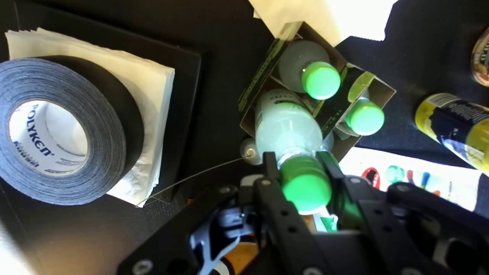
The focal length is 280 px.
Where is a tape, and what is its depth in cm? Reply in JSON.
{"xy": [62, 172], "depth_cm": 29.6}
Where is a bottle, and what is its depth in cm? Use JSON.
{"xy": [296, 63], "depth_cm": 24.6}
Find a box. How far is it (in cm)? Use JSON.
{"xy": [330, 109], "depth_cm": 24.8}
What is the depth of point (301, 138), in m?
0.183
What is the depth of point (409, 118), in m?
0.380
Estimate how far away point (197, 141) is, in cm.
41.6
